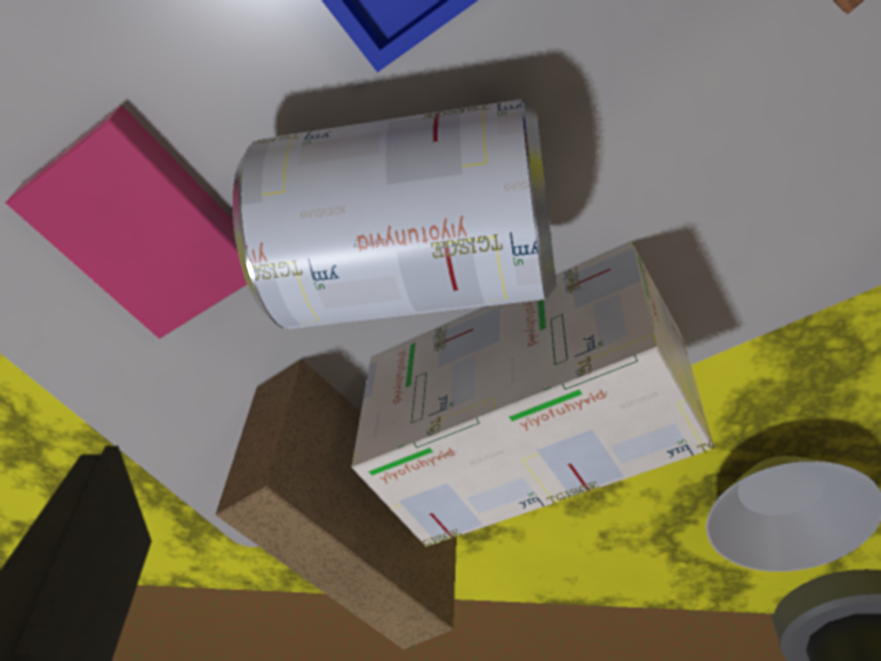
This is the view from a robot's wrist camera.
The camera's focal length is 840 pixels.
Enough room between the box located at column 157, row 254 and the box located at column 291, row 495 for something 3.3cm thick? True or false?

true

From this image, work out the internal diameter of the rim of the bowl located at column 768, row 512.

about 8.5cm

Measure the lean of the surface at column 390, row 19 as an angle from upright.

about 90°

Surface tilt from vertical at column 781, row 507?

about 89°

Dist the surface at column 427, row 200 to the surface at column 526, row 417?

about 10.1cm

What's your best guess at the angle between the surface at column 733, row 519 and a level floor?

about 47°

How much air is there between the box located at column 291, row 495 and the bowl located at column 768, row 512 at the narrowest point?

about 13.1cm

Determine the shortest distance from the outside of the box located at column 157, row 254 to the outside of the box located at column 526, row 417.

about 7.2cm

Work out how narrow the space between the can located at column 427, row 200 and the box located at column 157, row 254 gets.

about 1.7cm

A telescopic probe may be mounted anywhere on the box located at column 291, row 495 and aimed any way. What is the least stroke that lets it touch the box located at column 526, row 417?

about 2.0cm

